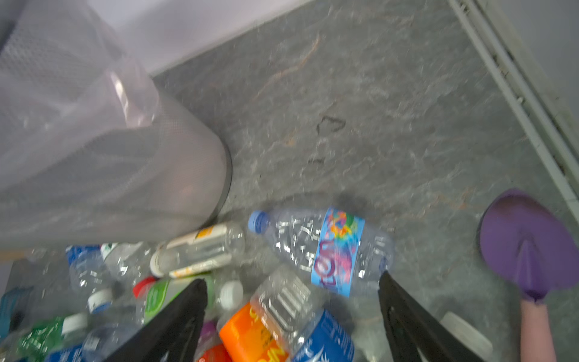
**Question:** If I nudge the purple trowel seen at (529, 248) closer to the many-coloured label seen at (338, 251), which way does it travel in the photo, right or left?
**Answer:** left

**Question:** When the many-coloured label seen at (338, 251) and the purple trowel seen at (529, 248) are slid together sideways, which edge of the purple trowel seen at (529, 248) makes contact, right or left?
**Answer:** left

